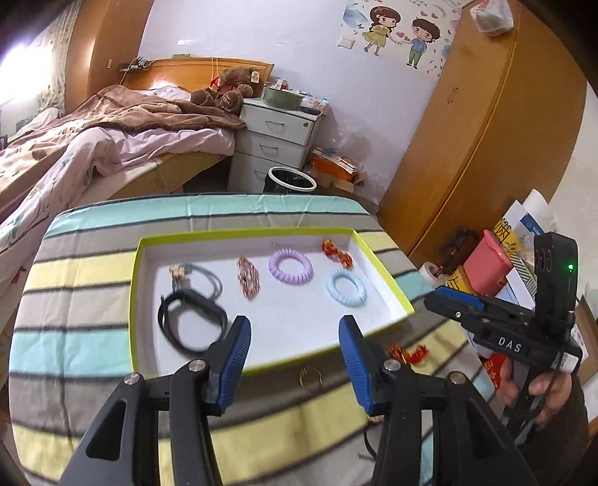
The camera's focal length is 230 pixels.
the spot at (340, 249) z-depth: 332 mm
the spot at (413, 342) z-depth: 246 mm
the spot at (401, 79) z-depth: 1031 mm
